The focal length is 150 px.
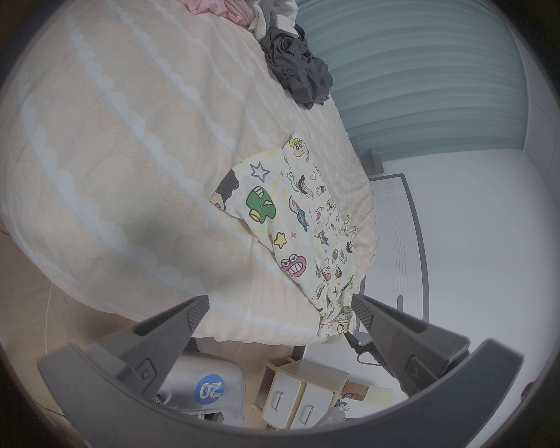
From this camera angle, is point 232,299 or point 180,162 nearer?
point 180,162

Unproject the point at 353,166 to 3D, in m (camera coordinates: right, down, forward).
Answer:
(0.507, -0.400, 0.932)

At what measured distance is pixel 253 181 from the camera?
174mm

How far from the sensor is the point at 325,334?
366 mm

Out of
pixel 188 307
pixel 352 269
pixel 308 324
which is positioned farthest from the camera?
pixel 352 269

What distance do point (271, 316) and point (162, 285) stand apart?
16.4cm

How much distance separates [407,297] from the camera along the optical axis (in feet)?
2.298

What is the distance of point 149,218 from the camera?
9.9 cm

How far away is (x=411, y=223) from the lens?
95.0 centimetres

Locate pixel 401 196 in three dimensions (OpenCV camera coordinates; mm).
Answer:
(1107, -256, 1121)

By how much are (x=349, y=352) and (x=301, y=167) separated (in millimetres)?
1133

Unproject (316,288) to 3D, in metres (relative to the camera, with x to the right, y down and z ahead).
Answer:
(0.072, 0.126, 0.277)

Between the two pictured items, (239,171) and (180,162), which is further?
(239,171)

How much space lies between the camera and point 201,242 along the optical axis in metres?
0.136

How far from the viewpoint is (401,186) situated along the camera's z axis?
117.6 cm

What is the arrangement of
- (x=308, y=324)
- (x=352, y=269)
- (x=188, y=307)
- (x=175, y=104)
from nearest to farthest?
(x=188, y=307) < (x=175, y=104) < (x=308, y=324) < (x=352, y=269)

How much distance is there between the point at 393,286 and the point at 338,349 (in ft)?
1.836

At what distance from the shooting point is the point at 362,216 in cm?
75.5

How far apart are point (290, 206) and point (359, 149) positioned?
185.2 centimetres

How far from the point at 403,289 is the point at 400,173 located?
3.924 feet

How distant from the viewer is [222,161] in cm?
16.3

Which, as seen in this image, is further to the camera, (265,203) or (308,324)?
(308,324)

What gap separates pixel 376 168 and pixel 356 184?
0.849 metres
